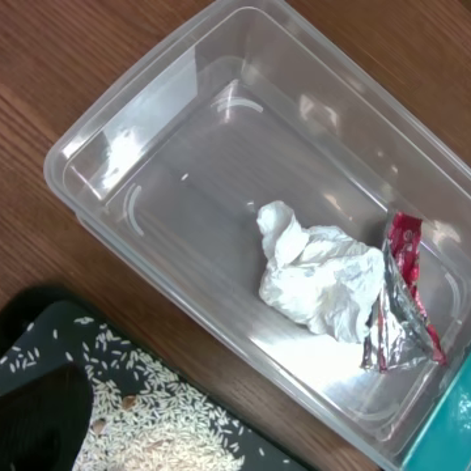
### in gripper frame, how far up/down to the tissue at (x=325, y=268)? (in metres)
0.088 m down.

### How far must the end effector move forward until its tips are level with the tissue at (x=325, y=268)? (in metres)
0.203 m.

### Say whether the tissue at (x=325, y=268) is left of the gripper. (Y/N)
N.

